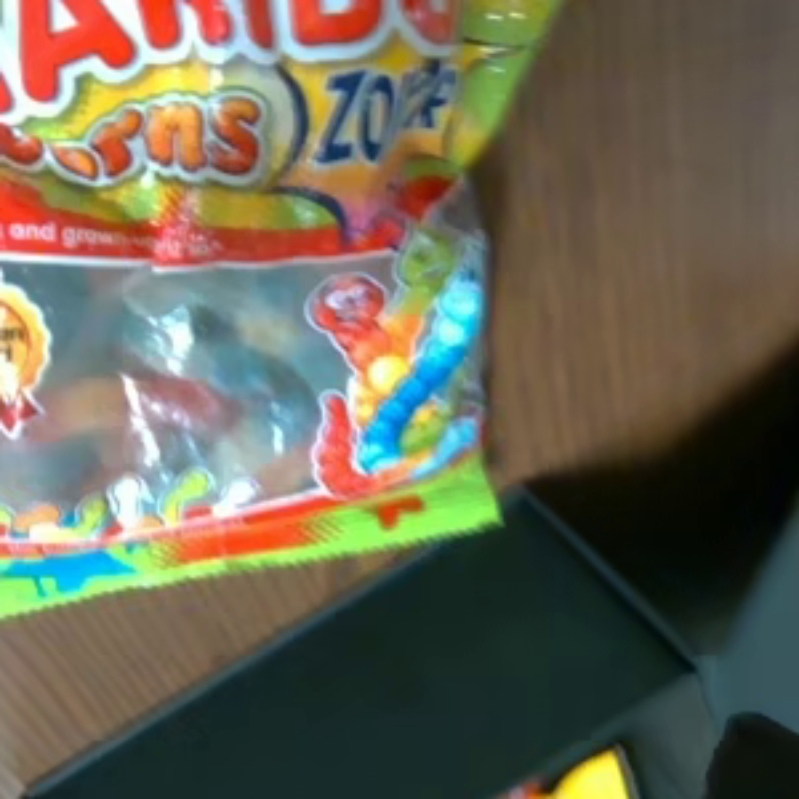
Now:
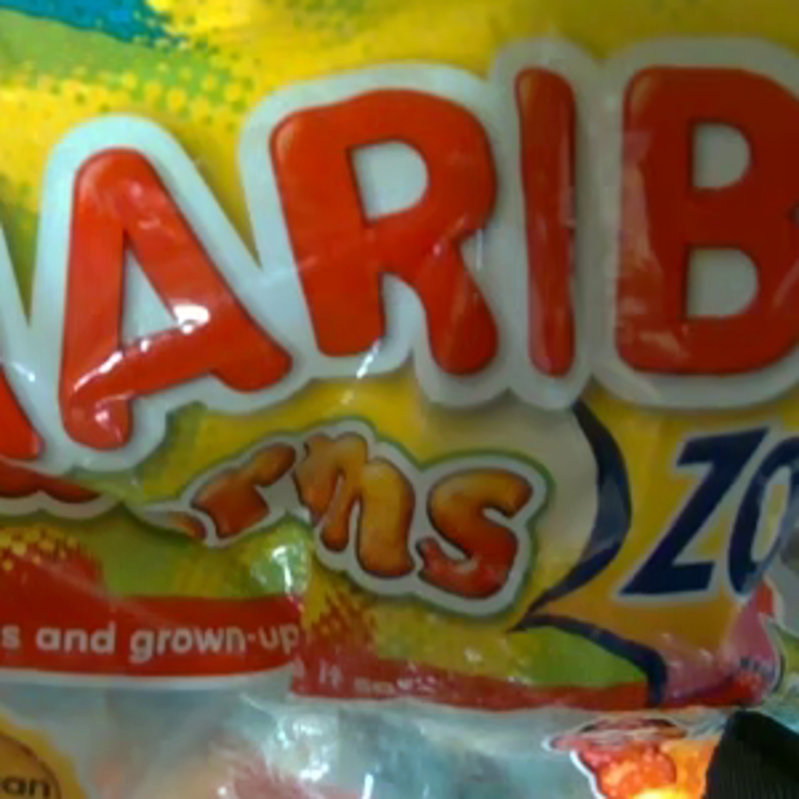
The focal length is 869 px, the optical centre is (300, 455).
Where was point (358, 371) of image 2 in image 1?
[168, 60]
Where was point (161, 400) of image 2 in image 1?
[71, 70]
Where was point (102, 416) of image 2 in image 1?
[42, 81]
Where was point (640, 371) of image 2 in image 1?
[302, 43]
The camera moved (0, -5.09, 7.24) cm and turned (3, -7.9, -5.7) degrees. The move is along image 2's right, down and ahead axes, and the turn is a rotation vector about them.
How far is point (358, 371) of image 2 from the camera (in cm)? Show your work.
In image 1: (168, 60)
Lens distortion: small
Without the rotation = (168, 60) rotated by (-3, 7.9, 5.7) degrees = (327, 112)
Shift in y = 112 − 371 = -259 px
Pixels from centre = 112 − 455 = -343 px
Depth = (focal length × move down − pixels from centre × move ahead) / shift = (869 × (-5.09) − (-343) × 7.24) / (-259) = (-4423.21 − (-2483.32)) / (-259) = -1939.89 / (-259) = 7.5 cm
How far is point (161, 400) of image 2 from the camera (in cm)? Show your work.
In image 1: (71, 70)
Lens distortion: small
Without the rotation = (71, 70) rotated by (-3, 7.9, 5.7) degrees = (234, 117)
Shift in y = 117 − 400 = -283 px
Pixels from centre = 117 − 455 = -338 px
Depth = (focal length × move down − pixels from centre × move ahead) / shift = (869 × (-5.09) − (-338) × 7.24) / (-283) = (-4423.21 − (-2447.12)) / (-283) = -1976.09 / (-283) = 7.0 cm
